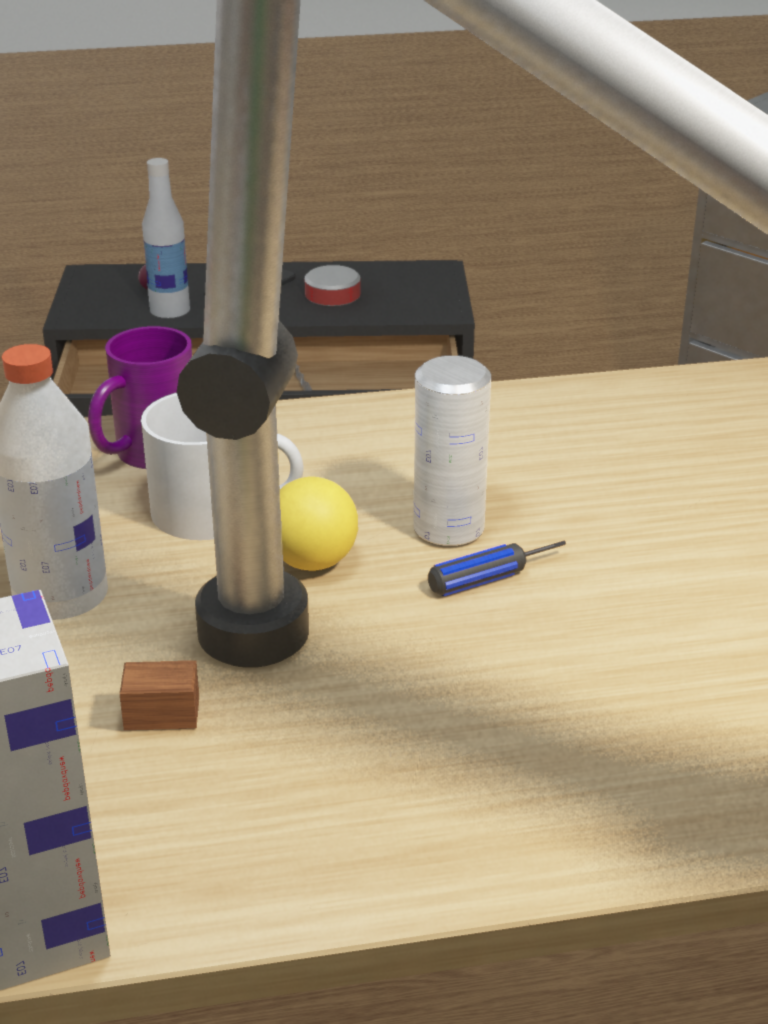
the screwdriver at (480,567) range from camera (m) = 1.042
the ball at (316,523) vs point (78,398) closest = ball at (316,523)
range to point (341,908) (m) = 0.804
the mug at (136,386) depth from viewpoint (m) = 1.148
